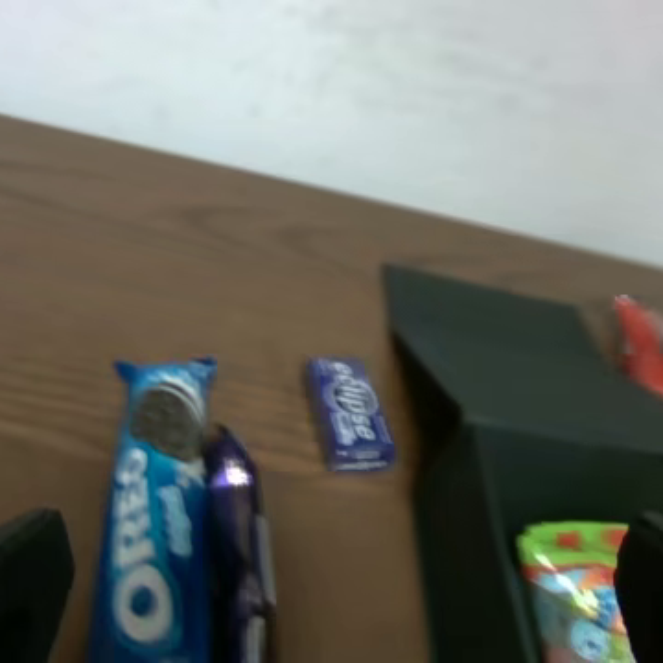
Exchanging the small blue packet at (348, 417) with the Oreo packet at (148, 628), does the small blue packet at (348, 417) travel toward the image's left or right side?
left
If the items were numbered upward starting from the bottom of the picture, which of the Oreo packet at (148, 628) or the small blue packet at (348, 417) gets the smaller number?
the Oreo packet
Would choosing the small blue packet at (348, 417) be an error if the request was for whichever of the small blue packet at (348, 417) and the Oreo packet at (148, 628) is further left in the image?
yes
